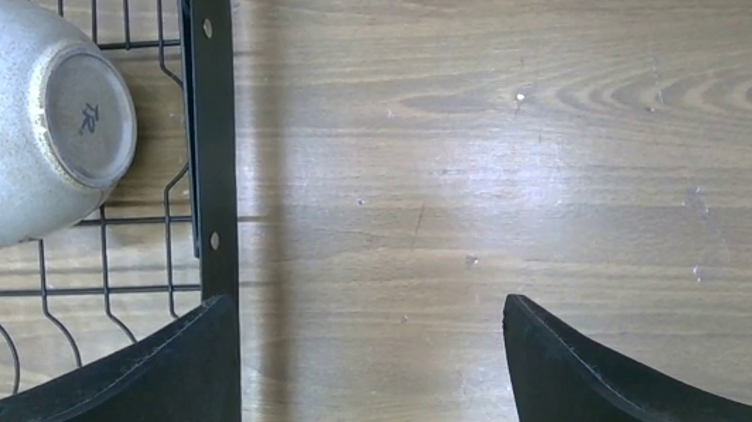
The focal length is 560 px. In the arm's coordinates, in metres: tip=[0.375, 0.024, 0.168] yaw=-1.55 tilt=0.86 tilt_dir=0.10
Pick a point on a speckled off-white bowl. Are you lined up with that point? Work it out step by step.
Speckled off-white bowl: pixel (4, 122)
Going straight down, the gripper lands at: (403, 268)
Error right in the image ≈ -0.137 m
Error up in the image ≈ 0.061 m
Image right, in the arm's axes = (cos(yaw), sin(yaw)) = (cos(-1.55), sin(-1.55)) = (0.021, -1.000)
Image up, in the arm's axes = (-sin(yaw), cos(yaw)) = (1.000, 0.021)
Move = error right × image right + error up × image up = -0.137 × (0.021, -1.000) + 0.061 × (1.000, 0.021) = (0.058, 0.138) m
New position = tip + move = (0.375, 0.024) + (0.058, 0.138) = (0.433, 0.162) m
Length of the move = √(0.058² + 0.138²) = 0.150 m
Lined up (within 0.02 m)? 0.150 ≥ 0.02, so no
